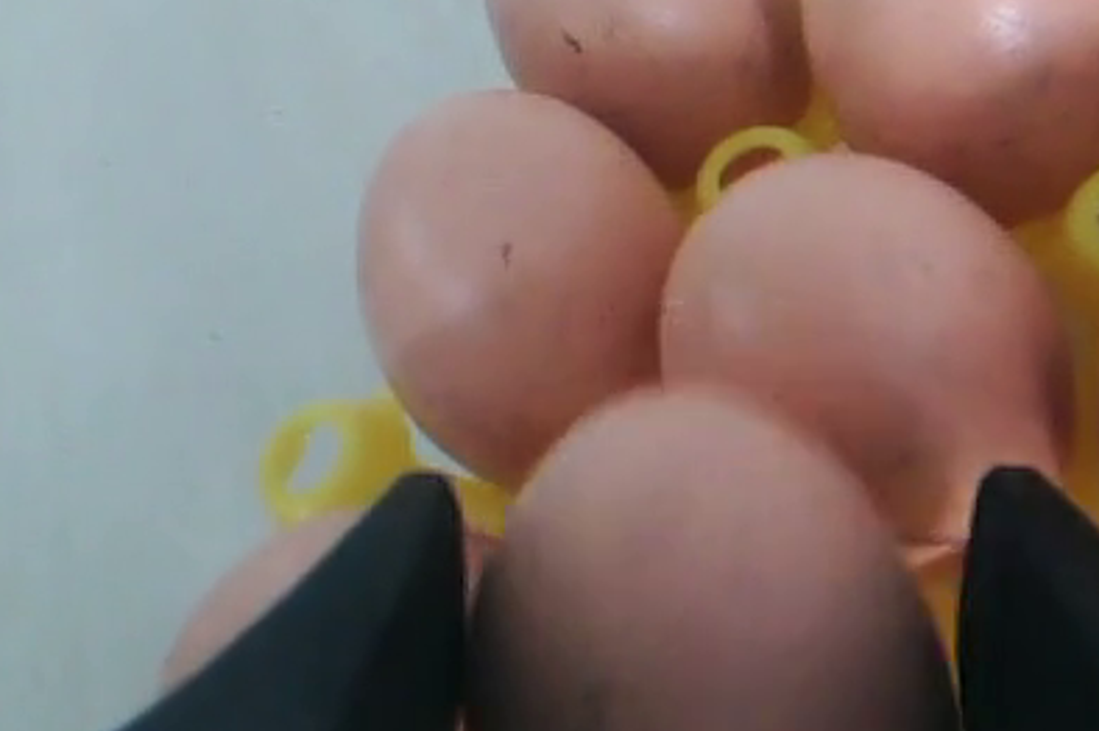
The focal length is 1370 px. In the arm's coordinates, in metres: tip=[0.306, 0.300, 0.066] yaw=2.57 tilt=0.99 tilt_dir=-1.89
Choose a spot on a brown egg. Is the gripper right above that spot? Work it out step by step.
Brown egg: at (715, 665)
Going straight down, the gripper lands at: (717, 568)
Gap right in the picture ≈ 0.005 m
Gap up in the picture ≈ -0.012 m
Picture right, in the arm's axes = (cos(yaw), sin(yaw)) = (cos(2.57), sin(2.57)) = (-0.841, 0.541)
Picture up, in the arm's axes = (-sin(yaw), cos(yaw)) = (-0.541, -0.841)
Move = gap right · picture right + gap up · picture up = 0.005 · (-0.841, 0.541) + (-0.012) · (-0.541, -0.841) = (0.002, 0.013) m
Target = tip + move = (0.306, 0.300) + (0.002, 0.013) = (0.308, 0.313) m
Distance to move = √(0.002² + 0.013²) = 0.013 m
Lined up (within 0.02 m)? 0.013 < 0.02, so yes
